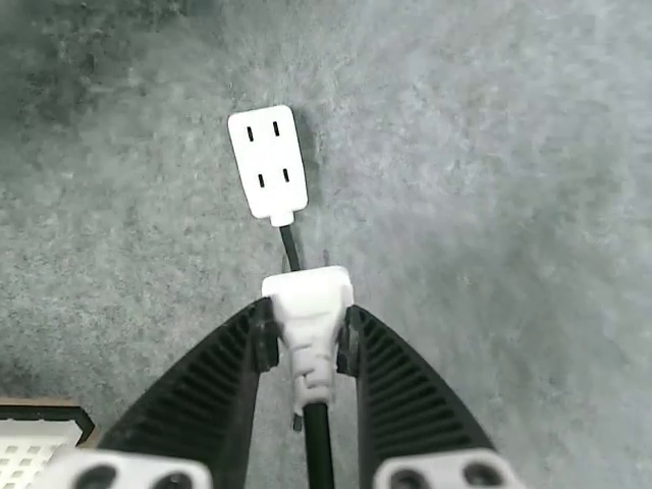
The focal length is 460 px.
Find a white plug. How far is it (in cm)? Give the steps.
Pixel: (263, 132)
Opposite edges: (258, 109), (282, 225)
Size in the image = √((282 - 258)² + (225 - 109)²) = 118 px
True size ≈ 5.5 cm
Depth = focal length × true size / size in the image = 460 × 5.5 / 118 = 21.4 cm
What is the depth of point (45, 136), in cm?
21.2
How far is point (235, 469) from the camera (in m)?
0.084
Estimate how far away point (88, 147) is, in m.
0.216
